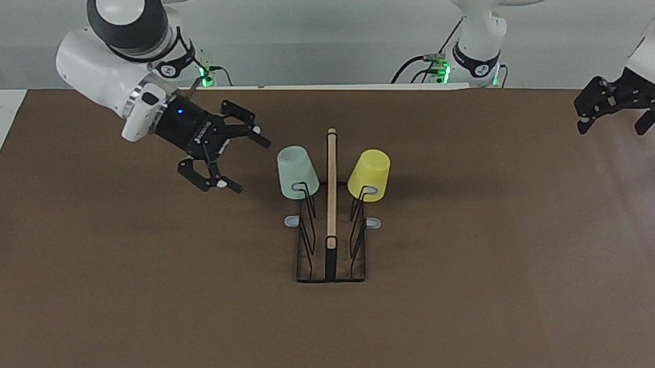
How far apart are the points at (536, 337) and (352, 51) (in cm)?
135.9
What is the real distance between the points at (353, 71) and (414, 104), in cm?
85.8
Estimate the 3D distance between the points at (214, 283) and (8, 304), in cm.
37.5
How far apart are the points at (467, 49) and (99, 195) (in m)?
0.960
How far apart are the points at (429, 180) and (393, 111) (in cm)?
21.9
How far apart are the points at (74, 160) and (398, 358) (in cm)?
81.5
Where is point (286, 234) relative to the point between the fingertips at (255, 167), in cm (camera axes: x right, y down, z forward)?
3.6, 13.0, 18.6
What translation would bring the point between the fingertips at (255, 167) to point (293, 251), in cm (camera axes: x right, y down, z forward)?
5.2, 16.1, 16.5
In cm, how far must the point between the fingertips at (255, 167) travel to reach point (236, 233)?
23.7
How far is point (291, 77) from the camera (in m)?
2.037
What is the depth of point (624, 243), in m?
1.003
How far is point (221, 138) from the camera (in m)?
0.790
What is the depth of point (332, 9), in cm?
177.5
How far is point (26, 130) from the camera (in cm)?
114.7
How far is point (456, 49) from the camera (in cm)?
133.8
